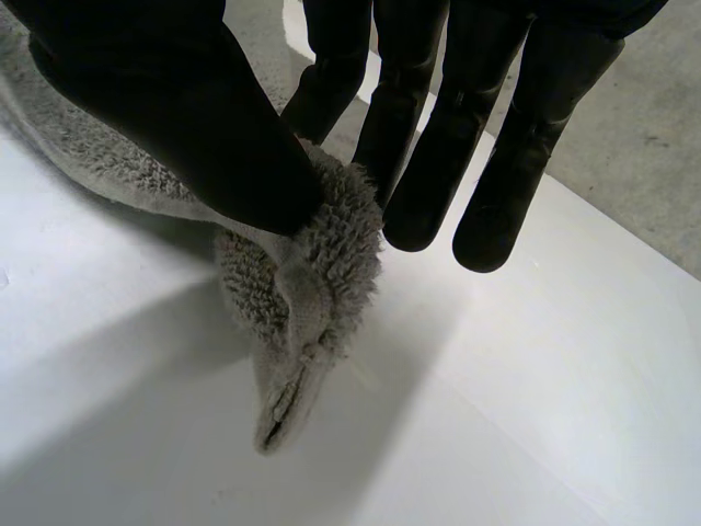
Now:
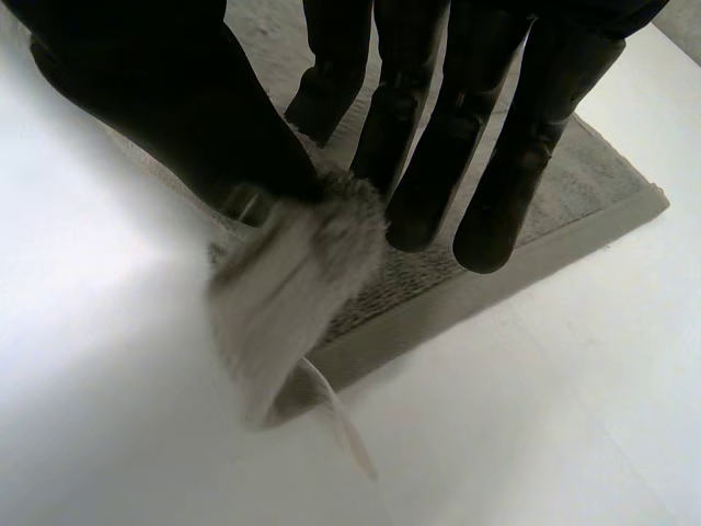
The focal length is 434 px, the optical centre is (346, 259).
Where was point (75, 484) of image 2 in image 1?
out of view
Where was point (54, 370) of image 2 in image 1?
out of view
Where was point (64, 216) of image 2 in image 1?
out of view
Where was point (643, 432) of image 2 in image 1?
[486, 382]
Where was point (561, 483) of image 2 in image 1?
[415, 448]
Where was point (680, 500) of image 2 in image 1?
[532, 437]
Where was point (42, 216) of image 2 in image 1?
out of view
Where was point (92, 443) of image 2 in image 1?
out of view
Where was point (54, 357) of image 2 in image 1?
out of view
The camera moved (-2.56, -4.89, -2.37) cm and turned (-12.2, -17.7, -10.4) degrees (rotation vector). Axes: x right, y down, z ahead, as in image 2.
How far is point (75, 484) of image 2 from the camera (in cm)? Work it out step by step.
Same point in image 1: out of view, so can't triangulate
Depth: about 12.5 cm
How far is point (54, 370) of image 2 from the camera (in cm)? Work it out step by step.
Same point in image 1: out of view, so can't triangulate
Depth: about 13.7 cm
